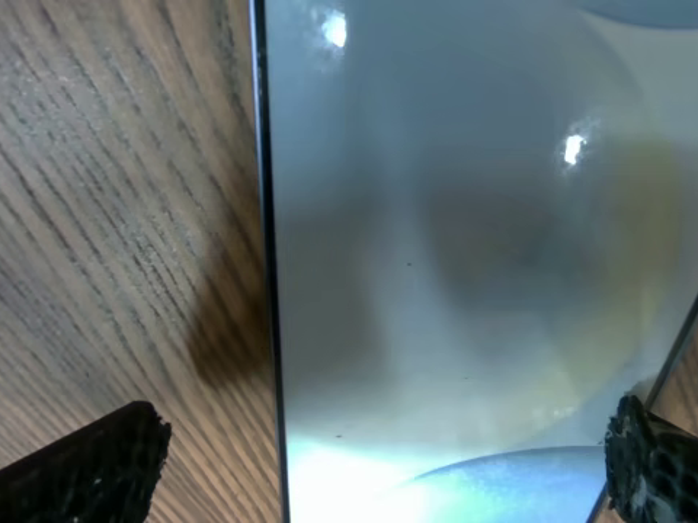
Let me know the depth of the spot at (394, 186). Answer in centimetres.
7.4 centimetres
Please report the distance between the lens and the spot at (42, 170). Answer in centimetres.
8.9 centimetres
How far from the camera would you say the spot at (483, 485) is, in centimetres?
10.4 centimetres
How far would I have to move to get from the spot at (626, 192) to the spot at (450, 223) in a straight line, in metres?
0.028 metres
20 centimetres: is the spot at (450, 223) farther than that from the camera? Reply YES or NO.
NO
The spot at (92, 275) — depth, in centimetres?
9.9 centimetres
